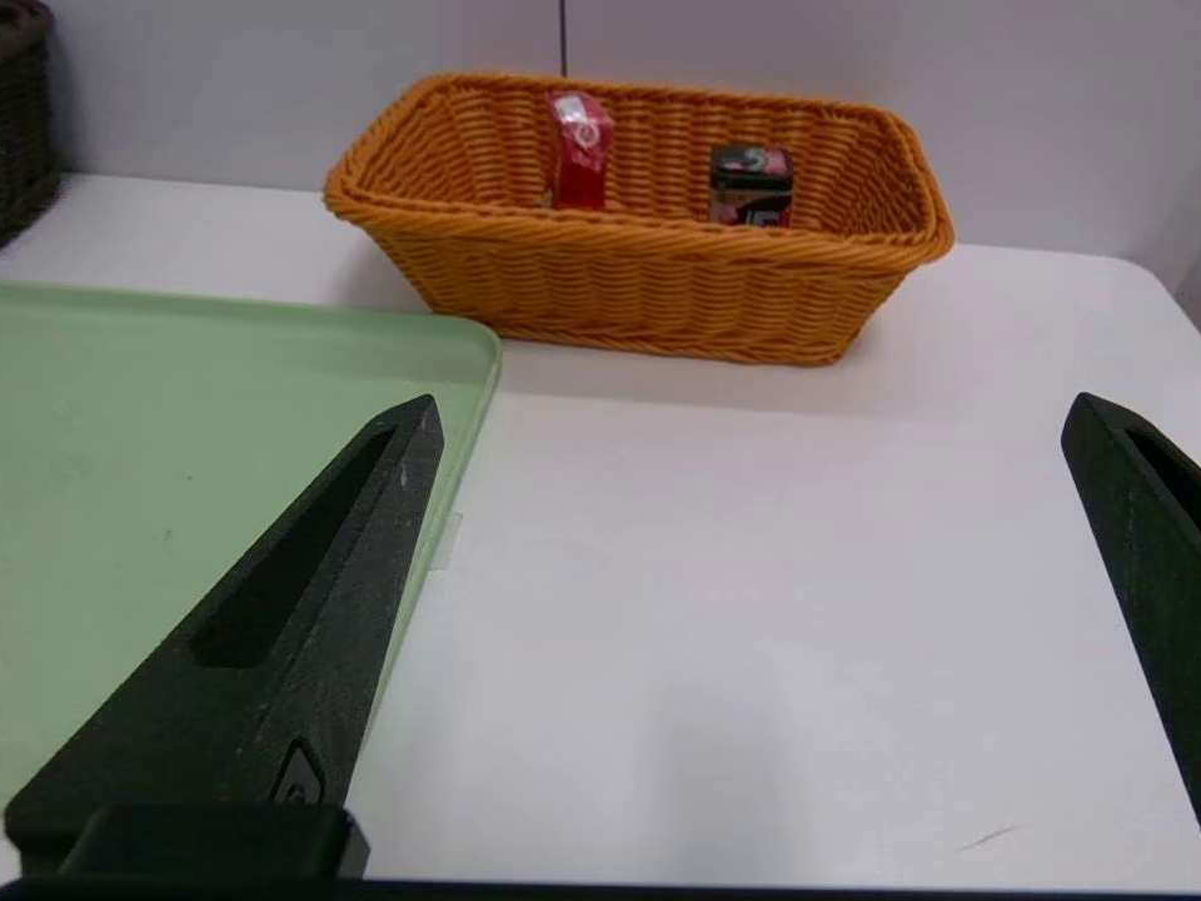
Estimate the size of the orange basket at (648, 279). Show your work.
True size ~ 28.1 cm
Edges: (325, 190), (948, 246)
Size in pixels = sqrt((948 - 325)**2 + (246 - 190)**2) = 626 px
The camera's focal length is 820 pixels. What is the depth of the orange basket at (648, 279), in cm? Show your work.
Distance from the camera = focal length * true size / size in pixels = 820 * 28.1 / 626 = 36.8 cm
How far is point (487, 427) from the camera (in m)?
0.387
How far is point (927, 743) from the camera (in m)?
0.275
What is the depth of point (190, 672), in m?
0.075
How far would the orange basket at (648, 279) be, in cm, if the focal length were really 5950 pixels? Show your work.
Distance from the camera = focal length * true size / size in pixels = 5950 * 28.1 / 626 = 267.1 cm
